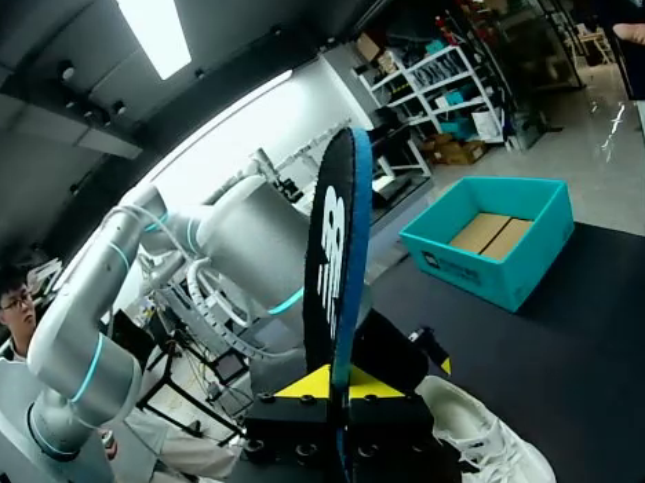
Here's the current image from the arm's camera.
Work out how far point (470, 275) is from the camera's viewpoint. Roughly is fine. 22 in
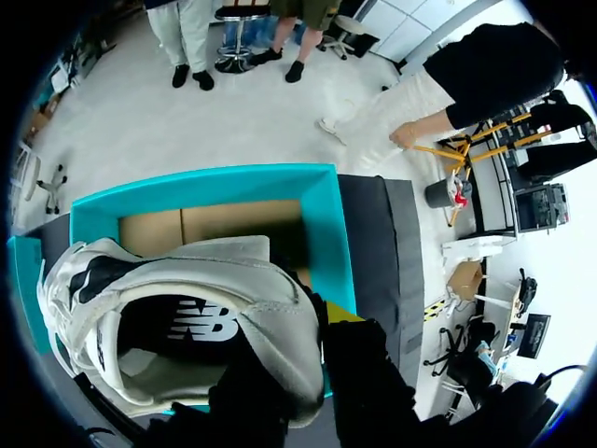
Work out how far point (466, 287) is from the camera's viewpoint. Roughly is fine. 54 in
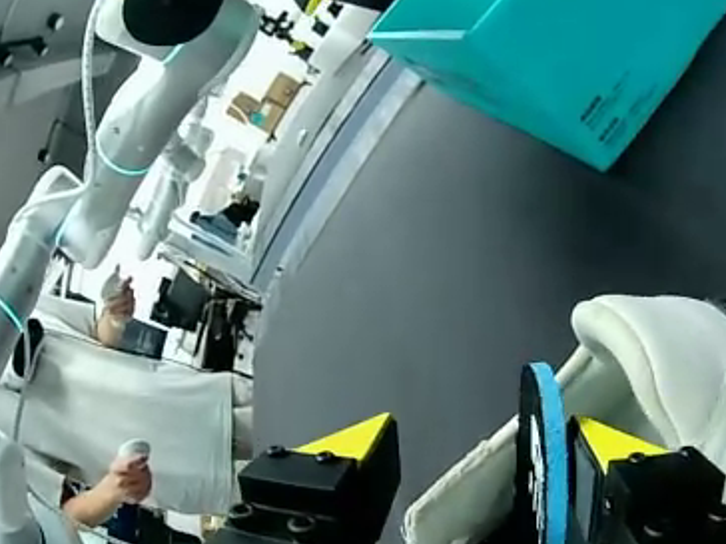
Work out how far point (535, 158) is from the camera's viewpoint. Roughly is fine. 13 in
